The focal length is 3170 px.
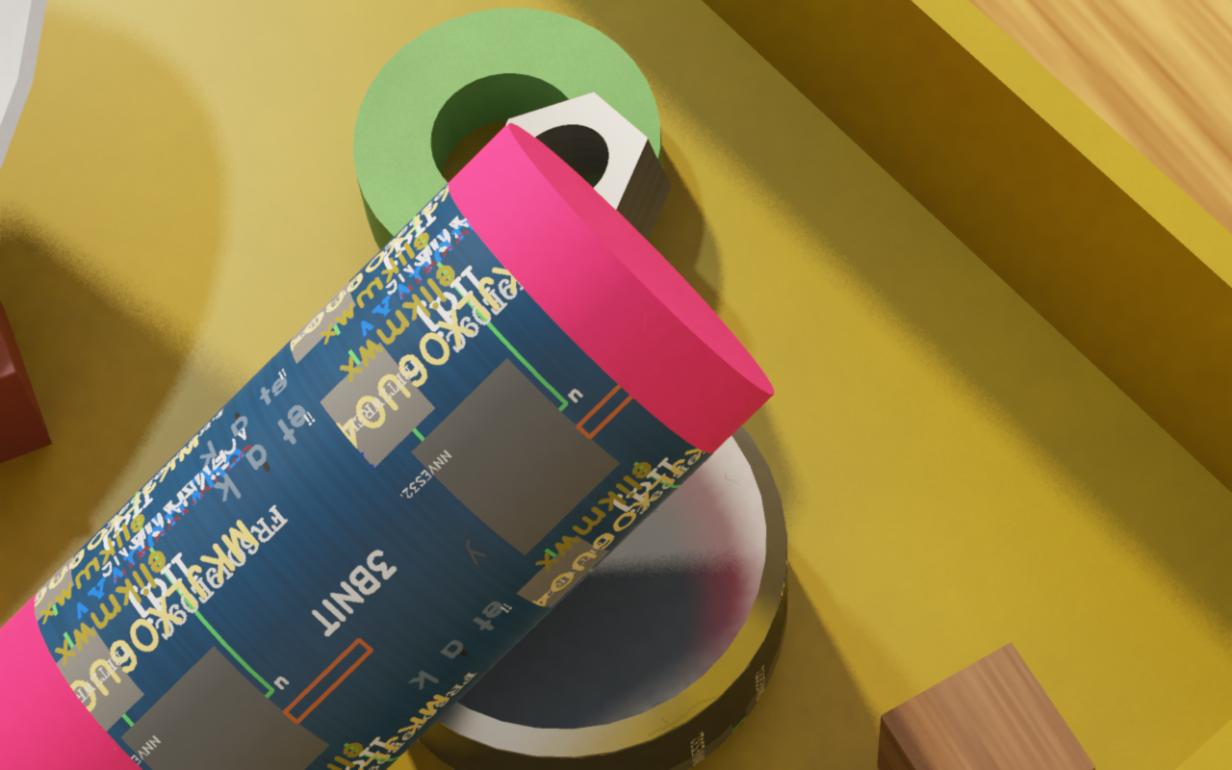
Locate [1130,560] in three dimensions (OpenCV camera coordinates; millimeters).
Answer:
(103, 35, 637)

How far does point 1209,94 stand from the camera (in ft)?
2.252

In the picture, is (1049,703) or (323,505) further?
(1049,703)

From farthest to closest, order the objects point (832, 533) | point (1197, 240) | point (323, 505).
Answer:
point (832, 533), point (1197, 240), point (323, 505)

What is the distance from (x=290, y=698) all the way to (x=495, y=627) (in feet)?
0.123

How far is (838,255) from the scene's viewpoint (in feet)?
2.199

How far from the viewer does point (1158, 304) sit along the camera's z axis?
0.612 metres

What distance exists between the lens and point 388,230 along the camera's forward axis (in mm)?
657

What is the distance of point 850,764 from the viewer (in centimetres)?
62.1

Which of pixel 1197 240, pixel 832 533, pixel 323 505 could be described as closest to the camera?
pixel 323 505

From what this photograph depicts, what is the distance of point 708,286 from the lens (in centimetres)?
66.9

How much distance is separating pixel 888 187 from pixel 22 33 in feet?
0.606

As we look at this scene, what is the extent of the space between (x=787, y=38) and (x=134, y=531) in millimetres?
198

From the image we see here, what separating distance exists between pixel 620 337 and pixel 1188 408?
0.154 m

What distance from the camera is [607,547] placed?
556 millimetres

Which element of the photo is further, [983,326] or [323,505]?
[983,326]

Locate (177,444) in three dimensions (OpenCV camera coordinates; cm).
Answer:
(-9.1, 1.2, 65.9)

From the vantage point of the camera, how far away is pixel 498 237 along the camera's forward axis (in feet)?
1.754

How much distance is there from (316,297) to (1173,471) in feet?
0.599

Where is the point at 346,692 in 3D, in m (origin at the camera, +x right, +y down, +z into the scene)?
(-0.046, 0.053, 0.543)

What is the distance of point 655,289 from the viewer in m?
0.537

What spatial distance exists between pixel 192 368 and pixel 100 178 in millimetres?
52
